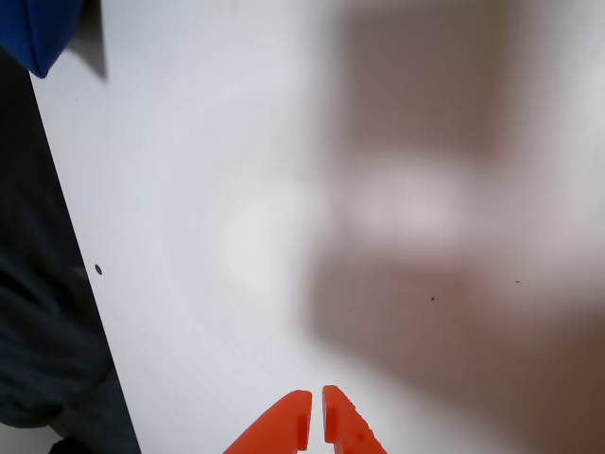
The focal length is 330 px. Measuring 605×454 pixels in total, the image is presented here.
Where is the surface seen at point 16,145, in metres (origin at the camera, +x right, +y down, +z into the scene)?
(-0.217, -0.067, 0.248)

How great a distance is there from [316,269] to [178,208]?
66mm

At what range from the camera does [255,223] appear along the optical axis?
0.113 meters

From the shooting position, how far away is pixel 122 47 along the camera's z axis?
0.381ft

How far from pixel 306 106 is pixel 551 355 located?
0.281 feet

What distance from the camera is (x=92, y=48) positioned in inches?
4.94

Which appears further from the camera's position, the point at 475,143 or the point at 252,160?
the point at 252,160

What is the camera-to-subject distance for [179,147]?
0.392 feet

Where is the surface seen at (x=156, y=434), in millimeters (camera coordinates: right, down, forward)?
(-113, 158, 256)

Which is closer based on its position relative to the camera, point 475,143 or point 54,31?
point 475,143

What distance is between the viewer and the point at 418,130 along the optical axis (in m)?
0.075

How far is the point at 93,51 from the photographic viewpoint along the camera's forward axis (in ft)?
0.413

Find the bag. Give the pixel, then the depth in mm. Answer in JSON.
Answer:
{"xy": [43, 34], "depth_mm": 106}

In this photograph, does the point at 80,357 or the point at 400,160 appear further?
the point at 80,357

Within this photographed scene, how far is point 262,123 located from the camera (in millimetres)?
96

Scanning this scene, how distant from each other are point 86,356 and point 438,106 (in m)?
0.435

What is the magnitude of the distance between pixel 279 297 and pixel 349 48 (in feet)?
0.269

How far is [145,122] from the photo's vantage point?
0.125 metres
